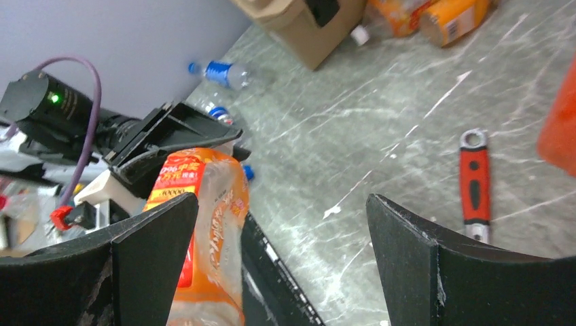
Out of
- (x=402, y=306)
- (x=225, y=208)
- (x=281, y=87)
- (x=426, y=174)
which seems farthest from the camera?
(x=281, y=87)

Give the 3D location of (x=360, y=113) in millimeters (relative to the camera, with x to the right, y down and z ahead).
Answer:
(119, -86, 522)

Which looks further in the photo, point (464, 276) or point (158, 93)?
point (158, 93)

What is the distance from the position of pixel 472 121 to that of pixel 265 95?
399 millimetres

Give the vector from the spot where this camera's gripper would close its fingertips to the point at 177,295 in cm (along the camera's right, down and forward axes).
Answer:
(-5.9, 5.5, 1.3)

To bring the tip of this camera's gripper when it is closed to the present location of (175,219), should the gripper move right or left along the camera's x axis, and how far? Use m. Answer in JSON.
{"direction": "left", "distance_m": 0.043}

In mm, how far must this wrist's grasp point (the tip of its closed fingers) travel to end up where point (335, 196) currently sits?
357

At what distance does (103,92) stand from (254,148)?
1.264 ft

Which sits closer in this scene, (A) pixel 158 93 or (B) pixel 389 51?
(B) pixel 389 51

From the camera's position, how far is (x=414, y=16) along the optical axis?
481 millimetres

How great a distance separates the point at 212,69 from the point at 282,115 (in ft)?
0.673

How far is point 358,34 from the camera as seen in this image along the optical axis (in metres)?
0.522

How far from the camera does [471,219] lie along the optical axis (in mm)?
382

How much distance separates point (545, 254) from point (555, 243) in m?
0.017

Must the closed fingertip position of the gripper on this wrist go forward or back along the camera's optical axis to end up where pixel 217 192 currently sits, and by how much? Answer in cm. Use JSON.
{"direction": "forward", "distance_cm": 7.3}

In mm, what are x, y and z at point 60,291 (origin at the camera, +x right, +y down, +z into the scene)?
(-49, 27, 62)

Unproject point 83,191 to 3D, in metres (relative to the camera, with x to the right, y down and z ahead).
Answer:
(-0.207, 0.029, 0.287)

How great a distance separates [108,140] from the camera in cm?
32.6

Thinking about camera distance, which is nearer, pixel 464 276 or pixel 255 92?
pixel 464 276

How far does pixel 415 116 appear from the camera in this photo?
1.555ft

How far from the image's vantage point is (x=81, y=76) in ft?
2.055

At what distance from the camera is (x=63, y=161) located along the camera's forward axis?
354mm

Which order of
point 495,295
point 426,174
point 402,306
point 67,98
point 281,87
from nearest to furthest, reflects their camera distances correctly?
point 495,295, point 402,306, point 67,98, point 426,174, point 281,87

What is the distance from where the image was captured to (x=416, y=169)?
0.447 m

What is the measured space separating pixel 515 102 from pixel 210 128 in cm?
41.8

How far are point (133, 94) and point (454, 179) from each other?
71.5 centimetres

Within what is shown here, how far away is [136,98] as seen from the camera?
72.9 cm
